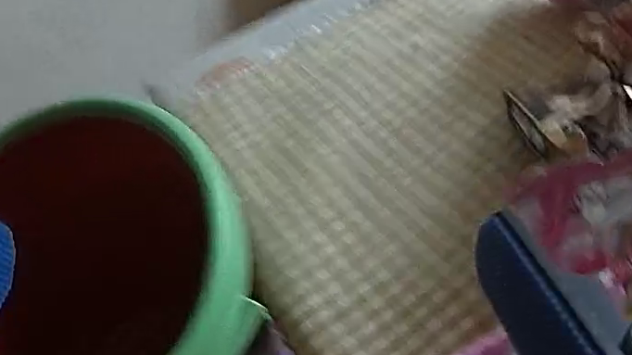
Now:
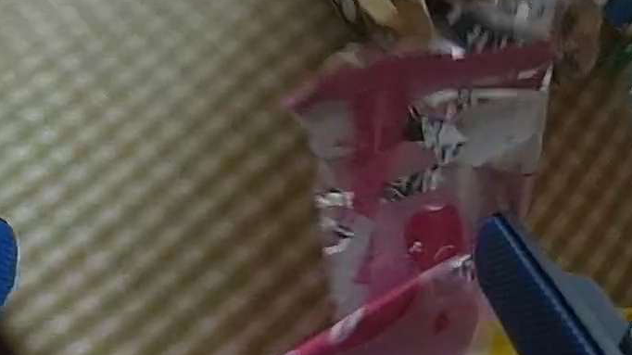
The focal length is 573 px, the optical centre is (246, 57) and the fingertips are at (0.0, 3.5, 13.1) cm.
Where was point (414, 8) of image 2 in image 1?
[577, 137]
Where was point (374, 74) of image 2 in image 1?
[552, 177]
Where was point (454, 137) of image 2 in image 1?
[601, 212]
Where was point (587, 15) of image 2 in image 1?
out of view
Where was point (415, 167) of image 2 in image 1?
[579, 232]
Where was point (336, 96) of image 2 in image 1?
[529, 193]
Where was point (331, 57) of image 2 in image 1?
[525, 170]
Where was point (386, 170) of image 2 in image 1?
[562, 235]
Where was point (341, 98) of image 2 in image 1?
[532, 194]
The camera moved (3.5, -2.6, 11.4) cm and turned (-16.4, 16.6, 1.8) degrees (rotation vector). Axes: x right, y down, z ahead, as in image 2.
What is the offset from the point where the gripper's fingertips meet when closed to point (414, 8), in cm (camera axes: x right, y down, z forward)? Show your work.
Match in image 1: (577, 137)
Lens distortion: too large to triangulate
Depth ~ 15.5 cm
Right of the camera ~ 4.7 cm
Down from the camera ~ -1.4 cm
From the fingertips = (right, down, depth) - fingertips = (4.7, -1.4, 15.5) - (0.0, 3.5, 13.1) = (4.7, -4.9, 2.4) cm
If I closed now, would that point be between the fingertips? no
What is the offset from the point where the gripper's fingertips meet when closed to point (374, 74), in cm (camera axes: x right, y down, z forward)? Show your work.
Match in image 1: (552, 177)
Lens distortion: too large to triangulate
Depth ~ 16.3 cm
Right of the camera = (x - centre x) * depth / focal length = (374 - 246) * 16.3 / 573 = 3.6 cm
Down from the camera = (y - centre y) * depth / focal length = (74 - 57) * 16.3 / 573 = 0.5 cm
From the fingertips = (right, down, depth) - fingertips = (3.6, 0.5, 16.3) - (0.0, 3.5, 13.1) = (3.6, -3.0, 3.2) cm
If I closed now, would that point be between the fingertips? no
